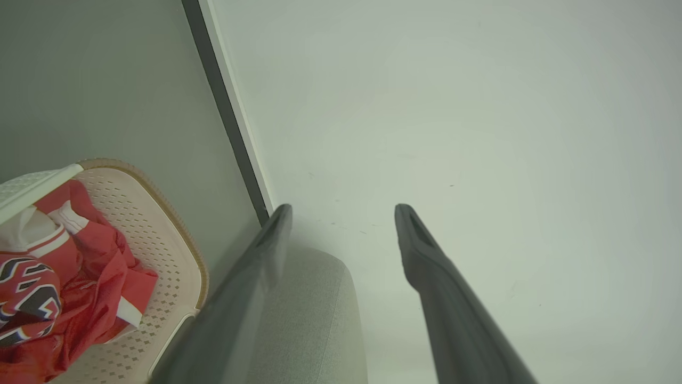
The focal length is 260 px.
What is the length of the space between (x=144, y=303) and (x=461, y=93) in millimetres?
711

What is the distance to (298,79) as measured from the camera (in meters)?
0.57

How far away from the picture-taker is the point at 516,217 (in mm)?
678

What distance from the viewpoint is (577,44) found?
18.12 inches

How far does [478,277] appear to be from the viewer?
0.81 meters

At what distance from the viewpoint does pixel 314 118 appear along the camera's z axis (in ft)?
2.00

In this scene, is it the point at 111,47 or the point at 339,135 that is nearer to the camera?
the point at 111,47

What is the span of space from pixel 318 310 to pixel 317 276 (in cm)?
10.3

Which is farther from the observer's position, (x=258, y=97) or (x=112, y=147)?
(x=258, y=97)

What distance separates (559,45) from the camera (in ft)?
1.53

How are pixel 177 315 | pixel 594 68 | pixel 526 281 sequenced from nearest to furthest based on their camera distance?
pixel 177 315 → pixel 594 68 → pixel 526 281

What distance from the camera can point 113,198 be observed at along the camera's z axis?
31.9 cm

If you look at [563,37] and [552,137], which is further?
[552,137]

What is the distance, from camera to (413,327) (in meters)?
1.00

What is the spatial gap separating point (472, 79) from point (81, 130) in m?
0.71

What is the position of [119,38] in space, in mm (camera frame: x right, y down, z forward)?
(-395, -291, 427)

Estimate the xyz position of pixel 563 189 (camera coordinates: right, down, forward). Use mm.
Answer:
(540, -36, 617)

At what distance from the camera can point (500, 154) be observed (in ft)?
1.97

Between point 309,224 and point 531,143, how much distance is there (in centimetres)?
60.2

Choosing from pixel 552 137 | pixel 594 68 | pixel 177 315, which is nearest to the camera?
pixel 177 315

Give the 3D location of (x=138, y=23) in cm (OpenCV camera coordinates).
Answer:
(-38.4, -33.9, 45.6)

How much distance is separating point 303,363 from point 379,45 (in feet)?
2.19

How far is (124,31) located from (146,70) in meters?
0.07
